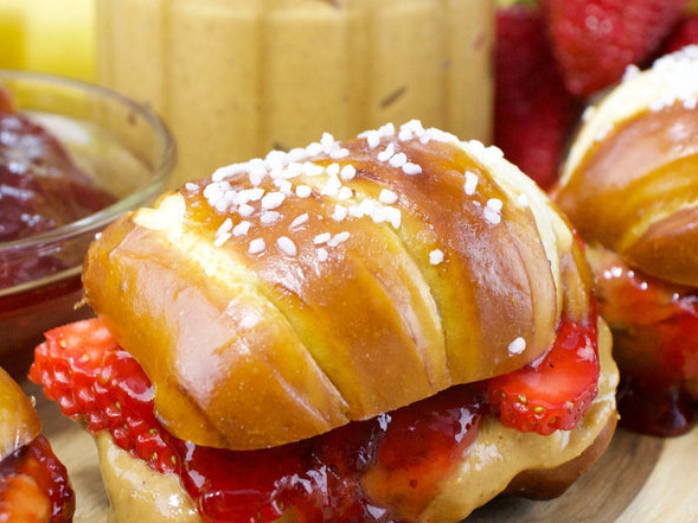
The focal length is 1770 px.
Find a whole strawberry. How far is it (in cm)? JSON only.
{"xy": [530, 95], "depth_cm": 40.5}
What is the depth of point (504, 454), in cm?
26.3
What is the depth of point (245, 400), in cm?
24.3
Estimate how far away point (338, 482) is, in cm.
25.6
